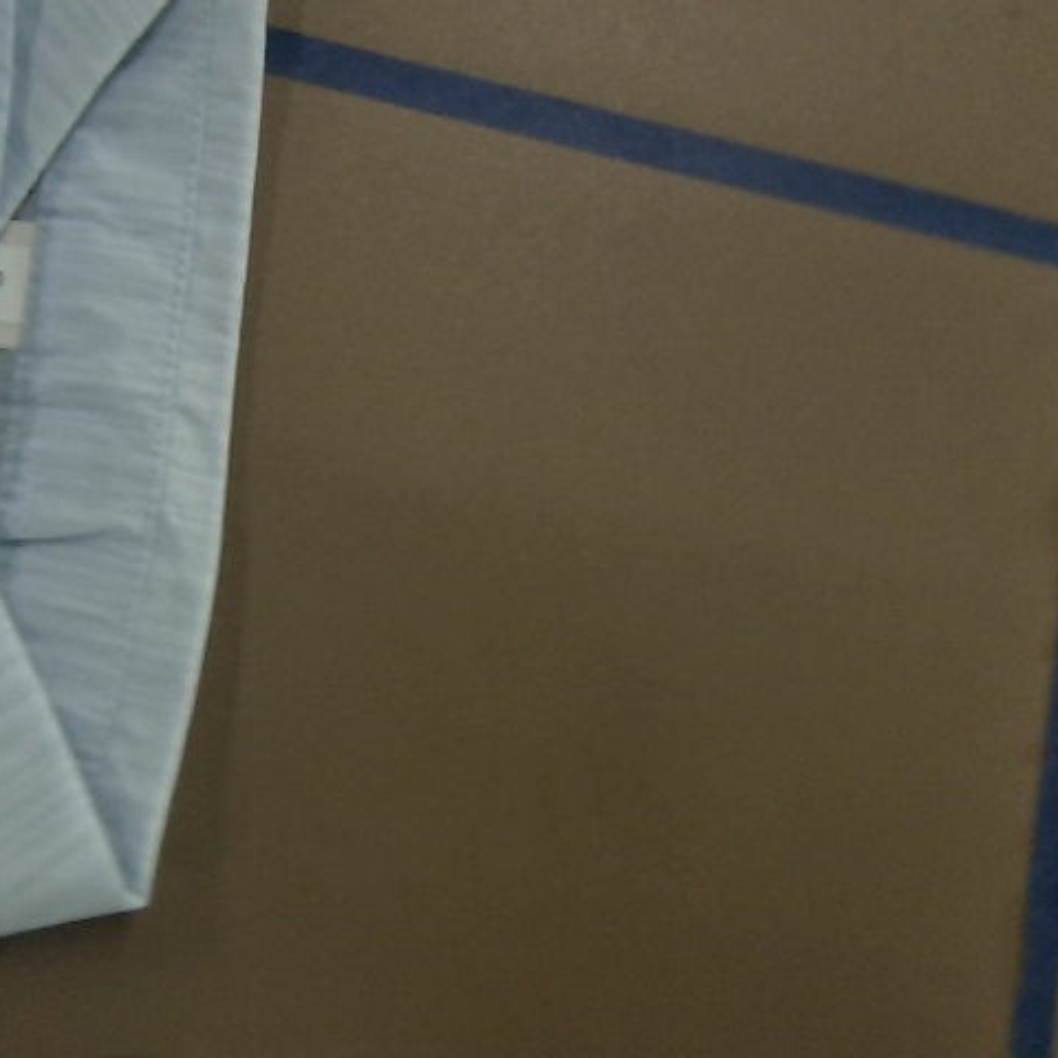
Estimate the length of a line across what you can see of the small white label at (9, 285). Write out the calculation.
Real span ≈ 2.6 cm
Endpoints: (1, 351), (18, 220)
Span in pixels = √((18 − 1)² + (351 − 220)²) = 132 px
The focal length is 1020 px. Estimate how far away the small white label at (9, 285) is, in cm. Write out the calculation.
Depth = focal length × real span ÷ span in pixels = 1020 × 2.6 ÷ 132 = 20.1 cm
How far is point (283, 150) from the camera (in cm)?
20.5
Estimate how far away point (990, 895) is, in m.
0.213
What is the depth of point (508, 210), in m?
0.210
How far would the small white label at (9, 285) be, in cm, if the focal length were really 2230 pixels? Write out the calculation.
Depth = focal length × real span ÷ span in pixels = 2230 × 2.6 ÷ 132 = 43.9 cm
